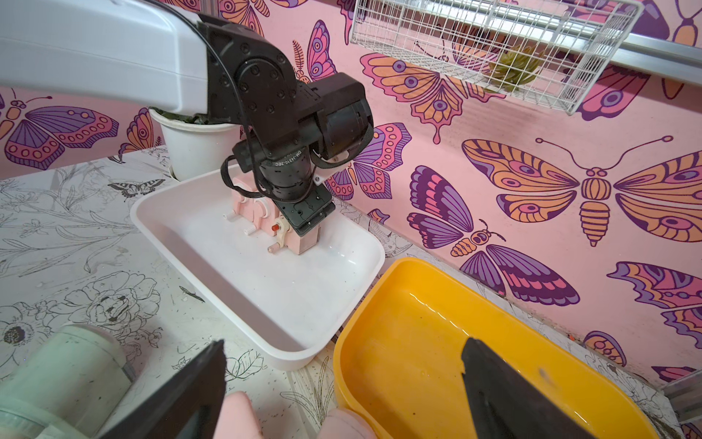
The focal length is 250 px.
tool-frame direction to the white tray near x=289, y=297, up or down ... Down.
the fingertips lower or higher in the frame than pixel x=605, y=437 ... Higher.
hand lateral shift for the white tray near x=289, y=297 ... Left 0.092 metres.
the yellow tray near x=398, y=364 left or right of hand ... Right.
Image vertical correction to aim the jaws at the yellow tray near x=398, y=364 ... Down.
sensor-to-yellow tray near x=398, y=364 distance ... 0.349 metres.
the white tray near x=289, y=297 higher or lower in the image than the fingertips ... Higher.
